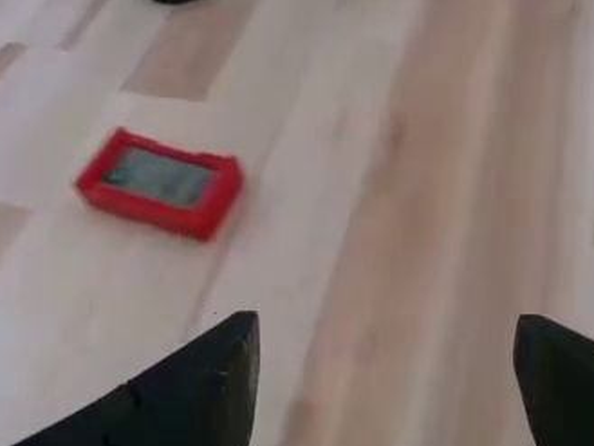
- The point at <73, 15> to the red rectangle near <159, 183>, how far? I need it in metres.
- approximately 0.158 metres
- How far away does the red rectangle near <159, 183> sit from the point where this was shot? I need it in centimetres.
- approximately 24.6 centimetres
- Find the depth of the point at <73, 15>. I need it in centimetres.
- approximately 34.4 centimetres
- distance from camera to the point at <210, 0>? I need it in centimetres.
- approximately 33.2 centimetres
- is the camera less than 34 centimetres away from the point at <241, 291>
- yes
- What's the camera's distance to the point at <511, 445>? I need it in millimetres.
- approximately 176 millimetres
